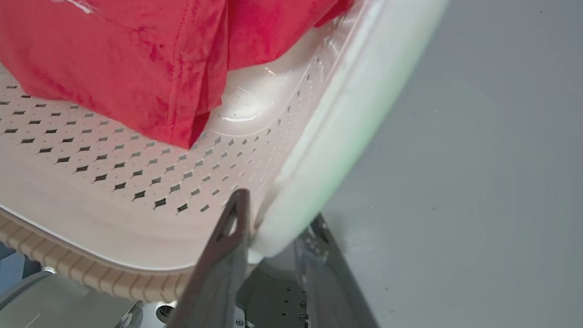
Which is closer to where the photo was taken from, the surface at (x=28, y=39) or the surface at (x=50, y=283)? Reply in plain English.
=> The surface at (x=28, y=39), I think.
How far is it from the surface at (x=74, y=322) over to the surface at (x=92, y=309)? Roughly is fine. Reply in plain English.
=> That's roughly 2 centimeters.
Compute the depth of the surface at (x=92, y=309) in camera coordinates. Roughly is fine. Reply in plain English.
=> Around 27 centimeters.
The surface at (x=27, y=296) — depth? Roughly is fine. Reply in plain English.
=> Roughly 24 centimeters.
